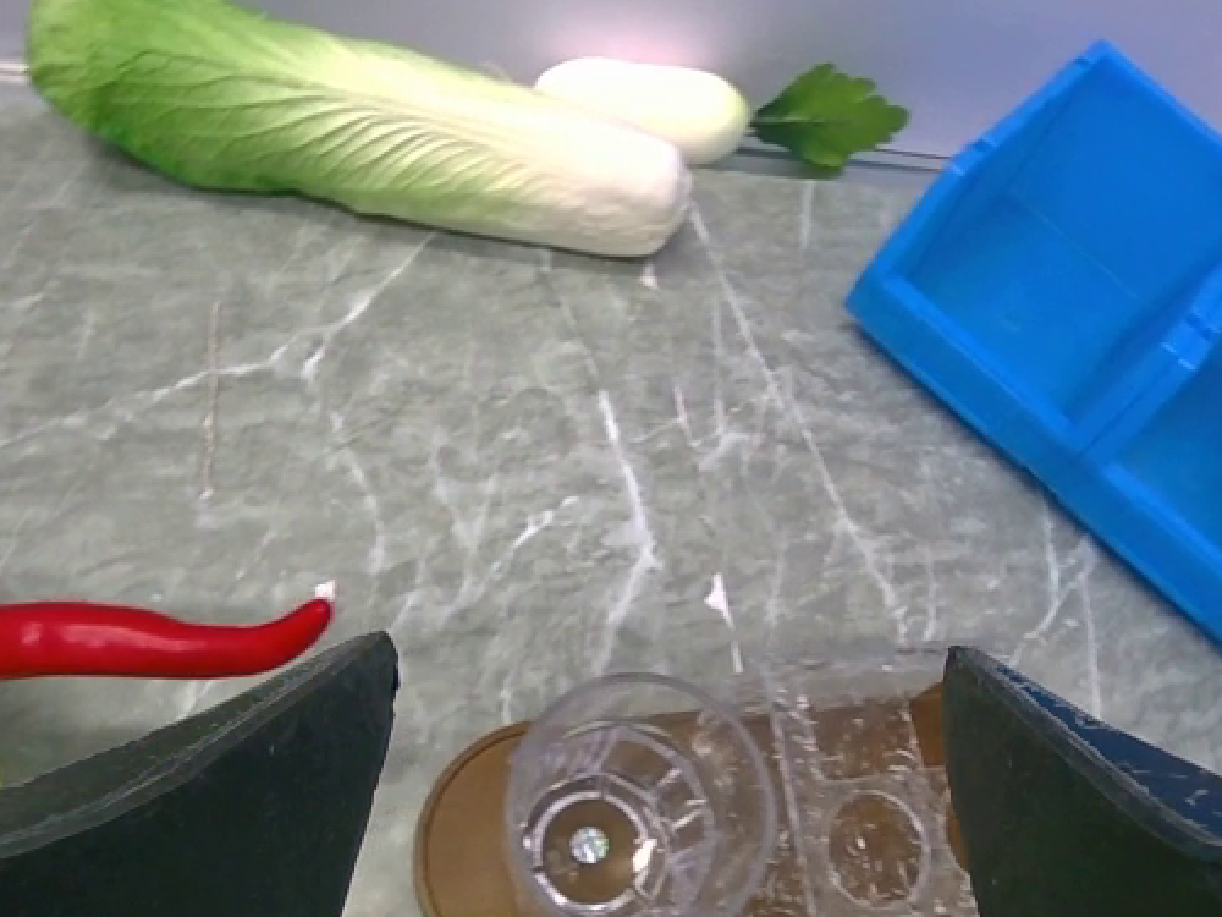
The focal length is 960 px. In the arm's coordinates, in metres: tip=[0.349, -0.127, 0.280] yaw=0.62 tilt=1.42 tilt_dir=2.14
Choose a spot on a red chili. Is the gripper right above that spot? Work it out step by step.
Red chili: at (18, 641)
Spot straight below the gripper: (484, 915)
Offset right in the image ≈ -0.143 m
Offset up in the image ≈ 0.046 m
Image right, in the arm's axes = (cos(yaw), sin(yaw)) = (cos(0.62), sin(0.62)) = (0.814, 0.581)
Image up, in the arm's axes = (-sin(yaw), cos(yaw)) = (-0.581, 0.814)
Move = offset right × image right + offset up × image up = -0.143 × (0.814, 0.581) + 0.046 × (-0.581, 0.814) = (-0.143, -0.046) m
Target = tip + move = (0.349, -0.127) + (-0.143, -0.046) = (0.206, -0.173) m
Distance to move = √((-0.143)² + (-0.046)²) = 0.150 m
Lined up (within 0.02 m)? 0.150 ≥ 0.02, so no
